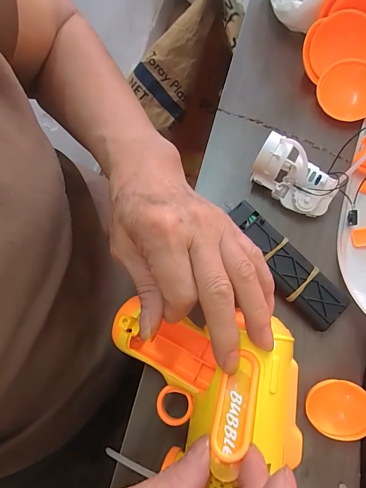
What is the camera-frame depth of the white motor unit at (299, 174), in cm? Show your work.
Edges: (260, 149), (329, 205)
Physical size parallel to the image plane ~ 7.1 cm
Size in the image = sqrt((329 - 260)**2 + (205 - 149)**2) = 89 px
Focal length ~ 310 px
Distance from the camera = focal length * physical size / size in the image = 310 * 7.1 / 89 = 24.7 cm
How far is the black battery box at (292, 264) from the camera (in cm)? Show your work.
Edges: (229, 211), (336, 318)
Physical size parallel to the image plane ~ 11.7 cm
Size in the image = sqrt((336 - 229)**2 + (318 - 211)**2) = 151 px
Distance from the camera = focal length * physical size / size in the image = 310 * 11.7 / 151 = 24.0 cm
